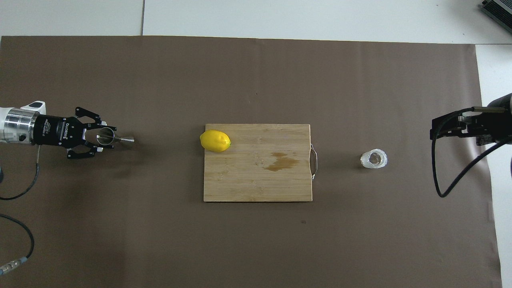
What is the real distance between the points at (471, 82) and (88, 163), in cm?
128.4
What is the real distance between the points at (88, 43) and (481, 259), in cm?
144.5
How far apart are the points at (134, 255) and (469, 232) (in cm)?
102.9
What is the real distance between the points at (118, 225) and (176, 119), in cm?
36.7
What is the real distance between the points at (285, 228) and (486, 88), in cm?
81.7
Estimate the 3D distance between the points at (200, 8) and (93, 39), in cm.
37.7
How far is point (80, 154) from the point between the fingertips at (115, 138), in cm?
9.2
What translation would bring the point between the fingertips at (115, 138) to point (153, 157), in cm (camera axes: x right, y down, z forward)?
6.6, 5.8, 10.7
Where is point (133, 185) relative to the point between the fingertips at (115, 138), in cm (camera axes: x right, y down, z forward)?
0.9, 14.4, 9.3
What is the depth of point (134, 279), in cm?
81.7
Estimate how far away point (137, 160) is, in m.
0.863
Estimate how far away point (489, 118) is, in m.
0.416
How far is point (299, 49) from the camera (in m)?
0.927
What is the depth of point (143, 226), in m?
0.837
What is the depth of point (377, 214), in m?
0.853
